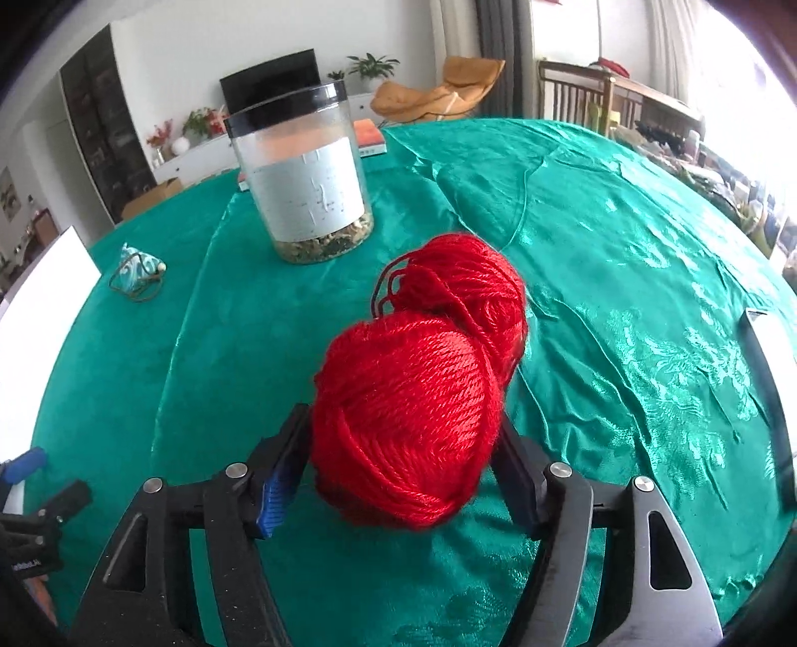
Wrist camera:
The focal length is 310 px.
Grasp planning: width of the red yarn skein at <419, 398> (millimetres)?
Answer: 56
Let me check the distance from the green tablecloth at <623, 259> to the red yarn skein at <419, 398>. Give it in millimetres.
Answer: 201
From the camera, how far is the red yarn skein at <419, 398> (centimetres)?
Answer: 7.7
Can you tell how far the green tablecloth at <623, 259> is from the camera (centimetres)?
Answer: 17.5
